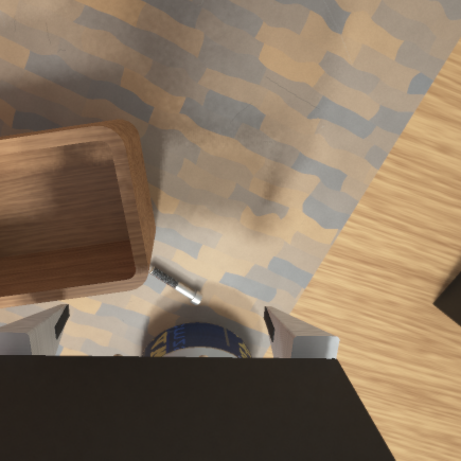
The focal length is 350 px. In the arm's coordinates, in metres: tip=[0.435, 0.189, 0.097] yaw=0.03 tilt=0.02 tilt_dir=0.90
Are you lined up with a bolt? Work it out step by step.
Bolt: at (177, 286)
Going straight down, the gripper lands at: (169, 267)
Offset right in the image ≈ 0.006 m
Offset up in the image ≈ -0.010 m
Image right, in the arm's axes = (cos(yaw), sin(yaw)) = (cos(0.03), sin(0.03)) = (1.000, 0.030)
Image up, in the arm's axes = (-sin(yaw), cos(yaw)) = (-0.030, 1.000)
Move = offset right · image right + offset up · image up = 0.006 · (1.000, 0.030) + (-0.010) · (-0.030, 1.000) = (0.006, -0.010) m
Goal = tip + move = (0.435, 0.189) + (0.006, -0.010) = (0.441, 0.179) m
Length of the move = √(0.006² + (-0.010)²) = 0.012 m
Lined up (within 0.02 m)? 0.012 < 0.02, so yes
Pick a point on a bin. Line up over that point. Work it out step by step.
Bin: at (10, 218)
Going straight down, the gripper lands at: (169, 267)
Offset right in the image ≈ -0.102 m
Offset up in the image ≈ 0.036 m
Image right, in the arm's axes = (cos(yaw), sin(yaw)) = (cos(0.03), sin(0.03)) = (1.000, 0.030)
Image up, in the arm's axes = (-sin(yaw), cos(yaw)) = (-0.030, 1.000)
Move = offset right · image right + offset up · image up = -0.102 · (1.000, 0.030) + 0.036 · (-0.030, 1.000) = (-0.103, 0.033) m
Goal = tip + move = (0.435, 0.189) + (-0.103, 0.033) = (0.332, 0.222) m
Length of the move = √((-0.103)² + 0.033²) = 0.108 m
Lined up before moving (within 0.02 m)? 0.108 ≥ 0.02, so no
